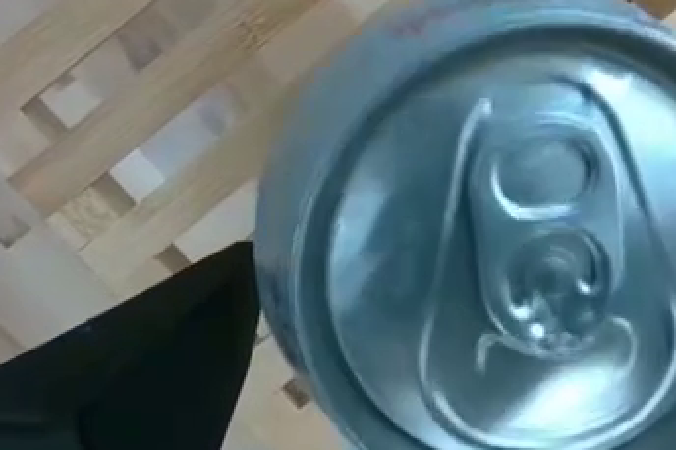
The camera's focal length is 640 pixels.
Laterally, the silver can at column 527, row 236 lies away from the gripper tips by 0.2 cm to the right.
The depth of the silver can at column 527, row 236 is 7.6 cm.
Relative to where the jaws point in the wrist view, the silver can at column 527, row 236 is 2.1 cm up.
